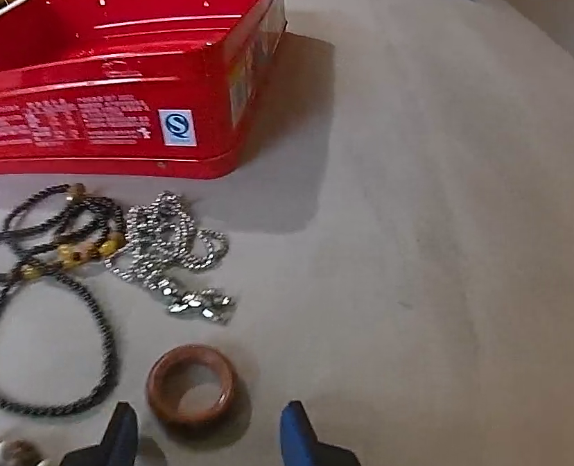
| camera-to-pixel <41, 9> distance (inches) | 13.3 |
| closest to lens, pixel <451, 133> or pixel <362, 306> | pixel <362, 306> |
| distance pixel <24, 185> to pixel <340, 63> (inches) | 9.2 |
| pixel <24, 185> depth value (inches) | 8.0 |
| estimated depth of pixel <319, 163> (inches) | 8.4 |
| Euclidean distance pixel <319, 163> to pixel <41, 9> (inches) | 13.6 |
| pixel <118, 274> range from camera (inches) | 6.2 |
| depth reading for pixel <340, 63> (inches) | 12.1 |
